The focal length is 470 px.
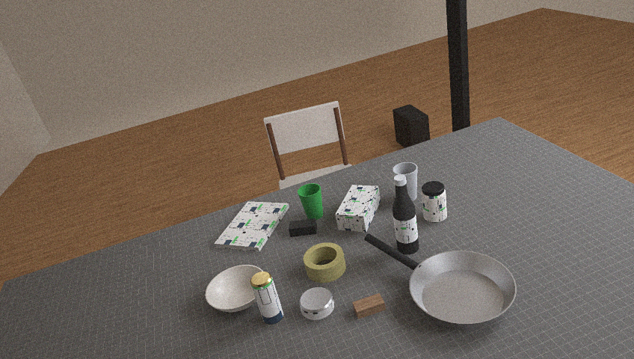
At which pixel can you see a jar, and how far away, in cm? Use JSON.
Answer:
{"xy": [434, 201], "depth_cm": 133.6}

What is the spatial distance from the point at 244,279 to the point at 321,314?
279mm

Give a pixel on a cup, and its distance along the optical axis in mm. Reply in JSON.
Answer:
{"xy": [410, 177], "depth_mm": 1441}

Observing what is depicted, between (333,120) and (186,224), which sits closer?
(186,224)

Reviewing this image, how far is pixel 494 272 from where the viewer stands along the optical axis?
113.8cm

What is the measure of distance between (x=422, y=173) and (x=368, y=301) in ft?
2.096

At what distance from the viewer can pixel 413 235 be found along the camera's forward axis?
1.256 meters

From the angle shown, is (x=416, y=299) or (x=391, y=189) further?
(x=391, y=189)

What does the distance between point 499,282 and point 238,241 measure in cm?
76.4

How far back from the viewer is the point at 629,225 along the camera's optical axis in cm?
121.8

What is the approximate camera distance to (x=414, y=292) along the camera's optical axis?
1121 mm

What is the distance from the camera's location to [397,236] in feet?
4.176

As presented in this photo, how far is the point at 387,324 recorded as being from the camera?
1.091 metres

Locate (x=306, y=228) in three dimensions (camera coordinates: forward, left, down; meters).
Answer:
(1.436, 0.033, 0.150)

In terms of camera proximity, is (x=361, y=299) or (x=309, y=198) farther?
(x=309, y=198)

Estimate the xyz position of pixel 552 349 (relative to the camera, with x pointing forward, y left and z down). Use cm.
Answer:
(95.5, -48.2, 34.7)

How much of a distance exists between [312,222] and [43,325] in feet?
2.681

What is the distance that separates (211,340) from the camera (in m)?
1.153

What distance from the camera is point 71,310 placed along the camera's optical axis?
4.457ft

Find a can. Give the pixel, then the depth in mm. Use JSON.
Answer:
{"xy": [316, 303], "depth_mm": 1145}
